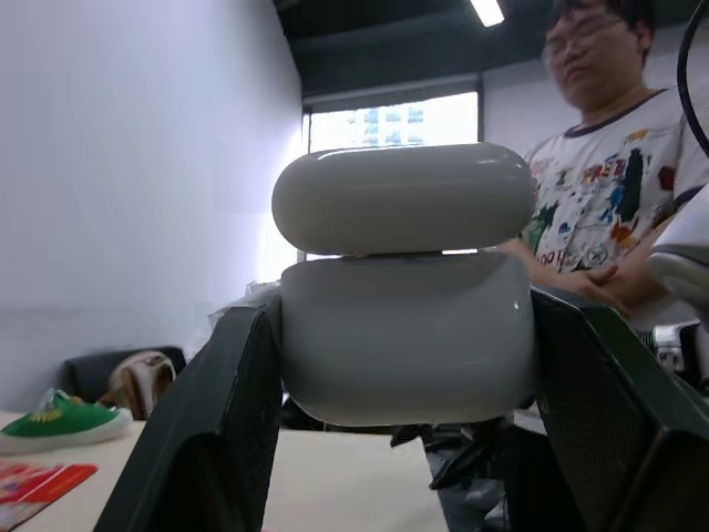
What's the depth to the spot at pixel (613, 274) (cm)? About 67.9 cm.
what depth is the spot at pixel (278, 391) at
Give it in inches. It's roughly 3.6 in from the lens.
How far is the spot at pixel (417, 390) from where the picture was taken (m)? Somewhere near 0.085 m.
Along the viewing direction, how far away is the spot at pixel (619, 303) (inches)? It's roughly 25.3 in from the lens.
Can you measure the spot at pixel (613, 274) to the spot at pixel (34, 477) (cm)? About 86.4 cm apart.
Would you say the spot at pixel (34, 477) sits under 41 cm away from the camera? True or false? False
